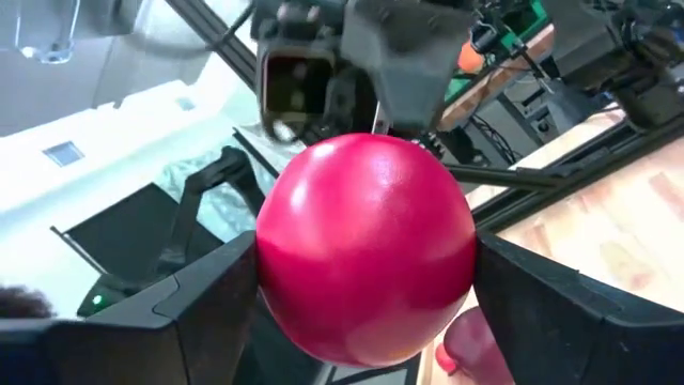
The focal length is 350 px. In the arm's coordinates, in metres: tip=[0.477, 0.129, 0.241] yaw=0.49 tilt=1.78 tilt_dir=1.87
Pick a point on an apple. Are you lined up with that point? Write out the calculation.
Apple: pixel (363, 245)
Where the gripper would land if it went straight down: (373, 249)
Error right in the picture ≈ 0.001 m
Error up in the picture ≈ -0.023 m
Picture right, in the arm's axes = (cos(yaw), sin(yaw)) = (cos(0.49), sin(0.49)) = (0.882, 0.471)
Picture up, in the arm's axes = (-sin(yaw), cos(yaw)) = (-0.471, 0.882)
Move = error right × picture right + error up × picture up = 0.001 × (0.882, 0.471) + (-0.023) × (-0.471, 0.882) = (0.012, -0.020) m
Target = tip + move = (0.477, 0.129) + (0.012, -0.020) = (0.489, 0.109) m
Distance to move = √(0.012² + (-0.020)²) = 0.023 m
Lined up (within 0.02 m)? 0.023 ≥ 0.02, so no
